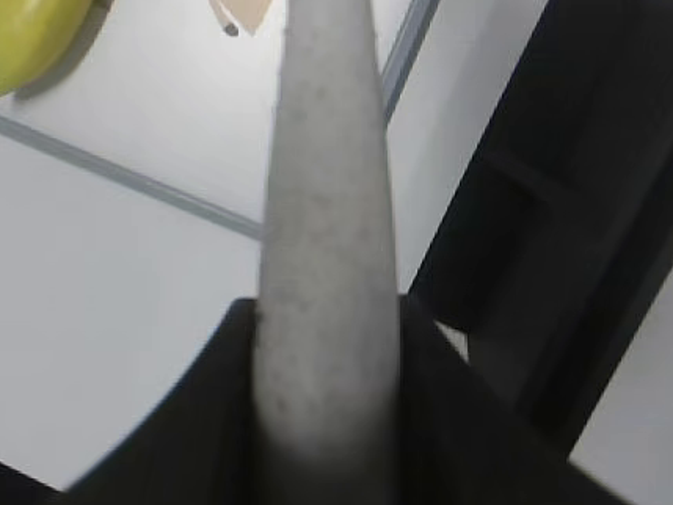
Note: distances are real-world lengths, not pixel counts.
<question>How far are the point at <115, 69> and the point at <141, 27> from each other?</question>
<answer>Around 2.2 cm, point to point.</answer>
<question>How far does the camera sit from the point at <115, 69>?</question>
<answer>It's roughly 32.7 cm from the lens.</answer>
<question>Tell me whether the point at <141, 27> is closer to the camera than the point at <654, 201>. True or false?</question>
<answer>false</answer>
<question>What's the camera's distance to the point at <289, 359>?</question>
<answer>9.7 cm.</answer>
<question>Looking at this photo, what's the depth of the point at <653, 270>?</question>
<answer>It's about 19.9 cm away.</answer>
